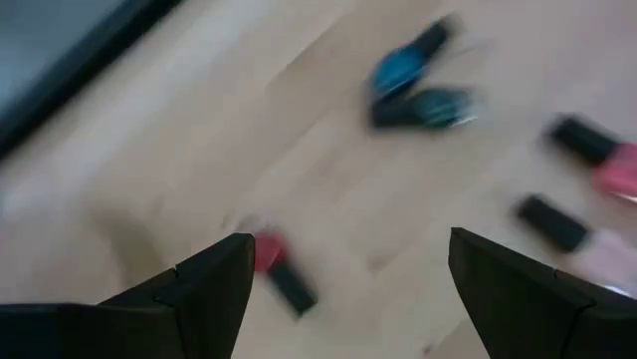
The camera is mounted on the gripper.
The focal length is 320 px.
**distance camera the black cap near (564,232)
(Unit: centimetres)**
16

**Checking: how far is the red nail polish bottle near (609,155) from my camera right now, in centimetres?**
16

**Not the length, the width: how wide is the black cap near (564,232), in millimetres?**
15

